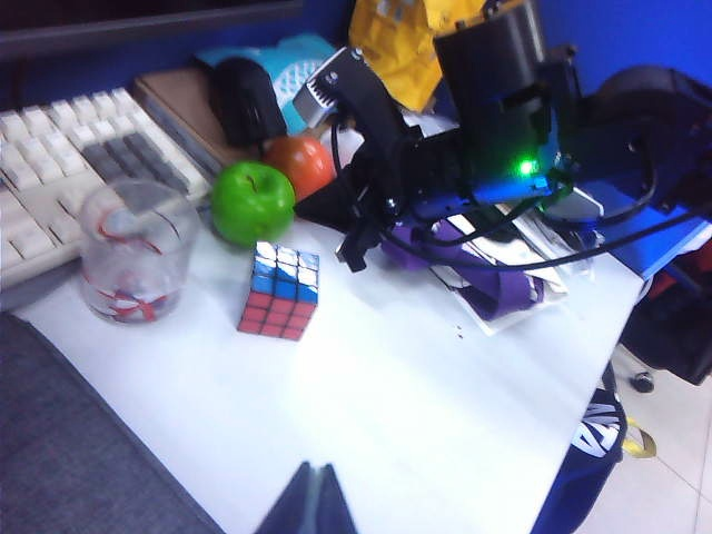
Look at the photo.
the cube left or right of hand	Left.
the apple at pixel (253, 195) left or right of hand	Left.
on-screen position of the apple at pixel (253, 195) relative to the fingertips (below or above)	Above.
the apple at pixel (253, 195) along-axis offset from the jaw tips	37 centimeters.
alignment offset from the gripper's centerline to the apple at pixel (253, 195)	Left by 10 centimeters / down by 8 centimeters.
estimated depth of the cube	40 centimeters.
